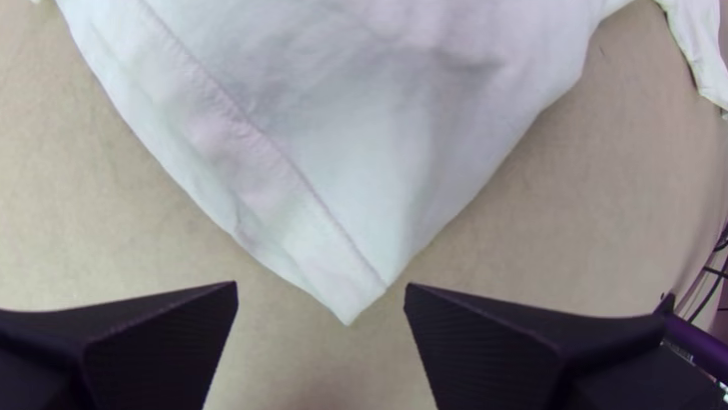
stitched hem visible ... Yes
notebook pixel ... Notebook not visible
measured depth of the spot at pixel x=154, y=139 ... 11.2 cm
